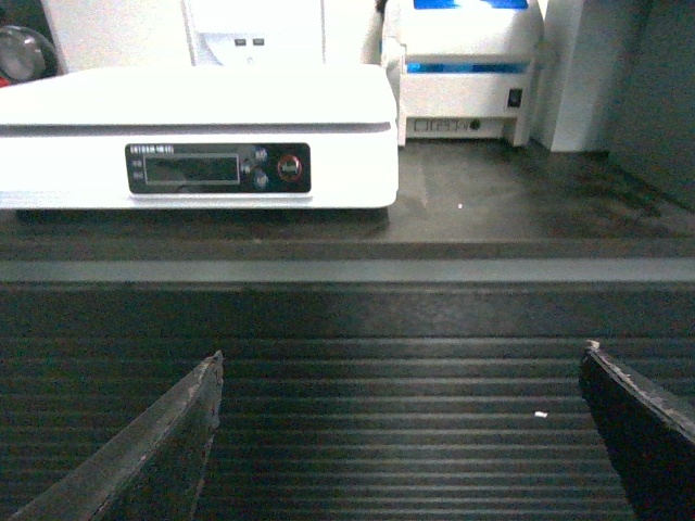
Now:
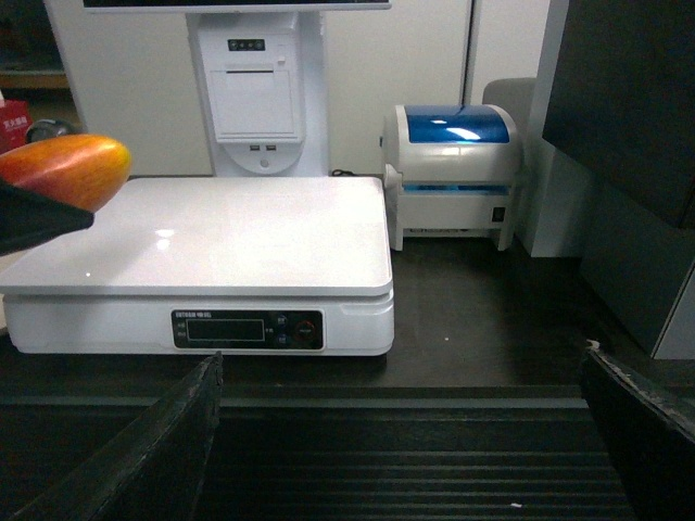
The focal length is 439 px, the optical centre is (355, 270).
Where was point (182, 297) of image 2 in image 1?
[139, 128]
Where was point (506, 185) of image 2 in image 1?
[524, 61]
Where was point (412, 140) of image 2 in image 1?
[416, 6]
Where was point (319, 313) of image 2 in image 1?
[306, 145]
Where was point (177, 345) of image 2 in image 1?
[132, 190]
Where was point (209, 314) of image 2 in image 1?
[171, 148]
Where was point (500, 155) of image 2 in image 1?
[517, 24]
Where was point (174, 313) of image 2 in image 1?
[128, 147]
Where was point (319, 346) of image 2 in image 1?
[307, 189]
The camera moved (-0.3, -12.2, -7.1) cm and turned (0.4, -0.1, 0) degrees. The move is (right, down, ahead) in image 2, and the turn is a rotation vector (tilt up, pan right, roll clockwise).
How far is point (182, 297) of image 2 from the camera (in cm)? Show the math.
Same point in image 1: (139, 128)
Lens distortion: small
Corrected for the turn = (139, 128) rotated by (-0.4, 0.1, 0) degrees = (140, 131)
Parallax in y = 131 - 297 = -166 px
Pixels from centre = 131 - 270 = -139 px
Depth = (focal length * move down - pixels from centre * move ahead) / parallax = (439 * (-12.2) - (-139) * (-7.1)) / (-166) = (-5355.8 - 986.9) / (-166) = -6342.7 / (-166) = 38.2 cm
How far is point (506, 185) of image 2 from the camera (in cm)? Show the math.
Same point in image 1: (524, 61)
Lens distortion: small
Corrected for the turn = (524, 61) rotated by (-0.4, 0.1, 0) degrees = (524, 65)
Parallax in y = 65 - 185 = -120 px
Pixels from centre = 65 - 270 = -205 px
Depth = (focal length * move down - pixels from centre * move ahead) / parallax = (439 * (-12.2) - (-205) * (-7.1)) / (-120) = (-5355.8 - 1455.5) / (-120) = -6811.3 / (-120) = 56.8 cm
